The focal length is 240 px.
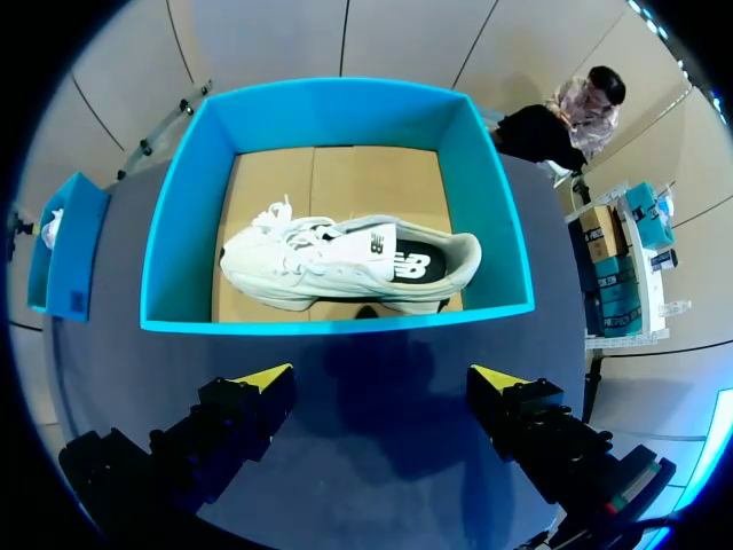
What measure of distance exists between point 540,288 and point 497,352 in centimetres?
14.9

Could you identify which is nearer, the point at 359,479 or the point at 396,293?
the point at 396,293

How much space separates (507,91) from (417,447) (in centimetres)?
218.0

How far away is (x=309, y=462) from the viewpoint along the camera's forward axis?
253mm

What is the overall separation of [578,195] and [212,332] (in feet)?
8.530

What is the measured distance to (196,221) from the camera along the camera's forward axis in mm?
230

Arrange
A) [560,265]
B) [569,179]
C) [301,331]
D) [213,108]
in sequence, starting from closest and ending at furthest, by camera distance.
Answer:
[301,331], [213,108], [560,265], [569,179]

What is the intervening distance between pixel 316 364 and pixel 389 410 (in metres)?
0.114

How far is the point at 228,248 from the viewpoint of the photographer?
233 mm

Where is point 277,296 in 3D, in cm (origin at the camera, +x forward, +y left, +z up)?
(24.1, 11.2, -1.6)

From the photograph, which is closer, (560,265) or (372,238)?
(372,238)

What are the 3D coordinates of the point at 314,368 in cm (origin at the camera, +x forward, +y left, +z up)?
(28.4, 8.7, -11.0)

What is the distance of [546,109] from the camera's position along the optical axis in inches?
29.79

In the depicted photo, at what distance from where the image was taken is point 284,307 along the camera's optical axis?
277 millimetres

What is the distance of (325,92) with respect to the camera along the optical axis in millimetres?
237

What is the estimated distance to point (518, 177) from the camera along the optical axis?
417 millimetres

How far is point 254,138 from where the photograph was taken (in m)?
0.291

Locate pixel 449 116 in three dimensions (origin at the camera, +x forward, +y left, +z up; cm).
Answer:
(29.1, -10.0, 24.8)

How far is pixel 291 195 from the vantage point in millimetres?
319

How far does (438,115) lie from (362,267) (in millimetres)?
271

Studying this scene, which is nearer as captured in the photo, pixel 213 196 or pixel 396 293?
pixel 396 293

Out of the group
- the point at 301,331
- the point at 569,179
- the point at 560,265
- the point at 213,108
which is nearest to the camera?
the point at 301,331

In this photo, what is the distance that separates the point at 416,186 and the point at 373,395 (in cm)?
31.2
